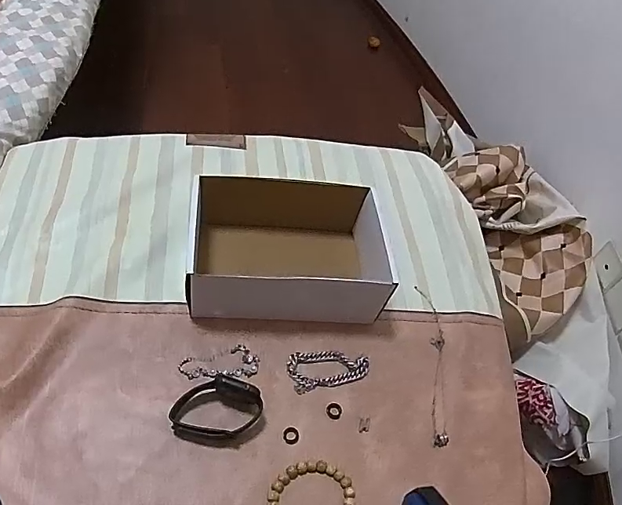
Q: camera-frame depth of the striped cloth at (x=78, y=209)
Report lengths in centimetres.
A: It's roughly 48.4 centimetres from the lens.
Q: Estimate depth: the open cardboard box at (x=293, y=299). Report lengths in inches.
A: I'd say 16.7 inches.
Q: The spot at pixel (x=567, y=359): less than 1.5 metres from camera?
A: yes
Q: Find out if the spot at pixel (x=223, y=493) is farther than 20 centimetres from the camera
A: yes
